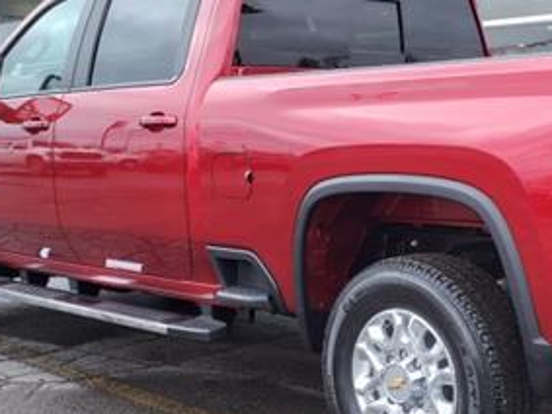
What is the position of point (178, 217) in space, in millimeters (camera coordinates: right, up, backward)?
(-422, -49, -4669)

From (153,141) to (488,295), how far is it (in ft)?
6.18

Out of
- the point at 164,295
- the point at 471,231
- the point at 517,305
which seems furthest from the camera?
the point at 164,295

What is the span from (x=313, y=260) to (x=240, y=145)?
22.1 inches

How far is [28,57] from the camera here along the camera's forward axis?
612 cm

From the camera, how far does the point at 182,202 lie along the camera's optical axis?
4621 mm

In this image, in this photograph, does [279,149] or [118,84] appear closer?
[279,149]

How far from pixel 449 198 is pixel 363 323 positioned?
63cm

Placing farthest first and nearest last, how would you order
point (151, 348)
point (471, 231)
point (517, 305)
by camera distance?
point (151, 348)
point (471, 231)
point (517, 305)

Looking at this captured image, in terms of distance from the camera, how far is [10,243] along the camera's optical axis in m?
6.10

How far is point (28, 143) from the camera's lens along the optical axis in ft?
18.8

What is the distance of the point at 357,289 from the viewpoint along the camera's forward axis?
379 cm

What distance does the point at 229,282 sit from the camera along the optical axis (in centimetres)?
457

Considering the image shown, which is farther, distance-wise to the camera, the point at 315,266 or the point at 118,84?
the point at 118,84

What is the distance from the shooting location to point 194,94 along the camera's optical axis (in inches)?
181

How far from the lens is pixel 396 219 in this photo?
4037 millimetres

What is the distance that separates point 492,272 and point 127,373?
2.46m

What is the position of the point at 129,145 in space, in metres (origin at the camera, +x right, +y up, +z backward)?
(-0.66, 0.28, -4.90)

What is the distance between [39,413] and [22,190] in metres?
1.33

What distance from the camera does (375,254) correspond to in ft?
14.2

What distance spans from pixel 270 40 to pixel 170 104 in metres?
0.54

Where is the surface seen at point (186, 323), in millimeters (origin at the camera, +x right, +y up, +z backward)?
(-388, -510, -4625)

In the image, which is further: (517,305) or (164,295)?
(164,295)
